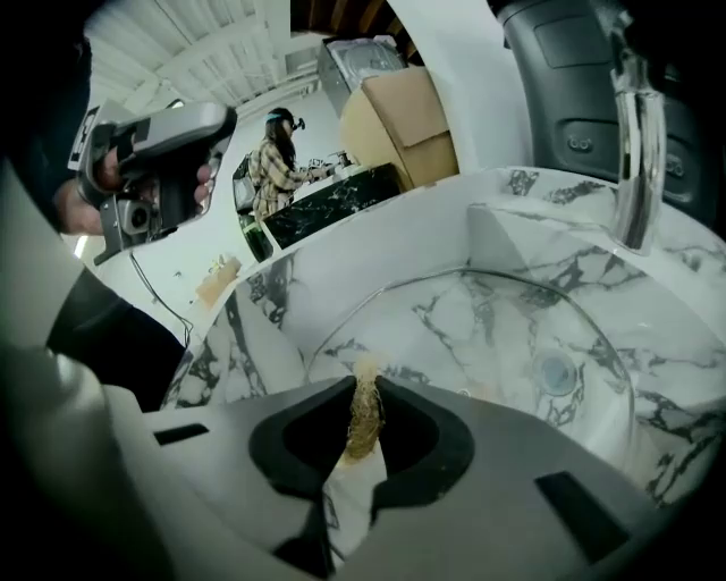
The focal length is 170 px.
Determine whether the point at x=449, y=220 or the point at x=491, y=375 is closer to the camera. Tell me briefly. Should be the point at x=491, y=375.
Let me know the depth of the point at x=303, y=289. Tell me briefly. 7.8 inches or so.
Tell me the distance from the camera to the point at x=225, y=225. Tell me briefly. 94.5 inches or so.
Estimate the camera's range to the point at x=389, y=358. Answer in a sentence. It's about 8.6 inches away.
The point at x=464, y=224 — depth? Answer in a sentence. I'd say 8.7 inches.
